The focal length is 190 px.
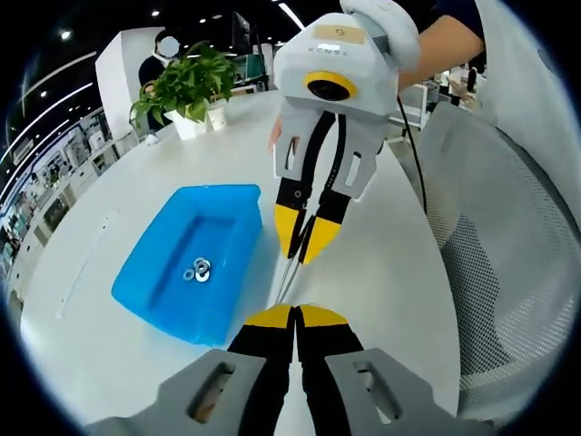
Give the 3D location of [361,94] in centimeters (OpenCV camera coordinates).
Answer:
(3.5, -6.5, 8.0)

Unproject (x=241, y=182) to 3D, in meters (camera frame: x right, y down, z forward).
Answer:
(-0.088, -0.064, 0.313)

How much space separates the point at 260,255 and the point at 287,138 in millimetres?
124

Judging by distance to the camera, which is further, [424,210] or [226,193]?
[424,210]

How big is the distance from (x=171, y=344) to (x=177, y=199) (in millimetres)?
175

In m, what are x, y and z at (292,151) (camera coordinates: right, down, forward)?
(-0.001, -0.054, 0.144)

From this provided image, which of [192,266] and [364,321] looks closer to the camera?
[364,321]

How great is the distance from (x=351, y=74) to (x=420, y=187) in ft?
0.906

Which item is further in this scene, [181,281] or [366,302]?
[181,281]

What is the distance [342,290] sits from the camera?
0.166 meters

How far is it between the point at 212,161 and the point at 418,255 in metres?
0.422

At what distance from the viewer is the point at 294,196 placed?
0.483 ft

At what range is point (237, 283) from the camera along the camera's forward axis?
0.542 ft

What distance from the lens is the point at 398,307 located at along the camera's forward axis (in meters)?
0.145

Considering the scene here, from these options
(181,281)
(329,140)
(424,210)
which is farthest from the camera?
(329,140)

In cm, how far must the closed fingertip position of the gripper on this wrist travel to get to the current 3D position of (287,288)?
5.8

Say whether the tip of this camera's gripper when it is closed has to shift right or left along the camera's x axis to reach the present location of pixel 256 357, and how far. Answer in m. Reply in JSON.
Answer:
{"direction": "left", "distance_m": 0.017}

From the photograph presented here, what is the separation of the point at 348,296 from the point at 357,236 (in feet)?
0.246

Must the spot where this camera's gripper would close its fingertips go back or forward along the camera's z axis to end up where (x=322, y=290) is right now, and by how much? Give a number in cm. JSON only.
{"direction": "forward", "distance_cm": 5.3}

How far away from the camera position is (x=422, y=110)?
57.73 inches

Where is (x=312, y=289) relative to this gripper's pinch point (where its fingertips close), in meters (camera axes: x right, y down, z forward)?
(0.014, 0.006, 0.054)

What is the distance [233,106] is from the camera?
0.951 metres

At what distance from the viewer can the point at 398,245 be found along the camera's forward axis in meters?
0.195

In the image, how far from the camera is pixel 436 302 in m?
0.139

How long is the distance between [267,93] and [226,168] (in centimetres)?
136.4

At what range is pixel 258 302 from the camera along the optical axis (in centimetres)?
16.2

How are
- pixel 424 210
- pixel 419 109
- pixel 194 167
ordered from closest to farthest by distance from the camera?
pixel 424 210 → pixel 194 167 → pixel 419 109
